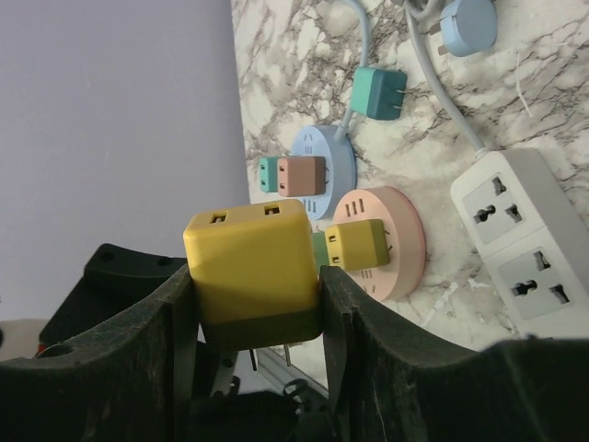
depth of the pink round socket @ (408, 241) roughly 336 millimetres
Has the white multi-socket strip @ (533, 249) got more than 100 millimetres of space between it and the camera? Reply YES or NO. YES
Does the blue round socket @ (340, 175) fall at a range of less than 200 millimetres from the camera? Reply YES or NO. NO
Can you tell how far the yellow plug @ (254, 267) is from the camera? roughly 126 millimetres
What is the depth value of pixel (72, 169)? roughly 652 millimetres
Pixel (109, 353) and pixel (584, 167): how much farther off is the second one? roughly 158 millimetres
how far apart pixel (72, 169) and the white multi-socket strip @ (533, 249) roughly 668 millimetres
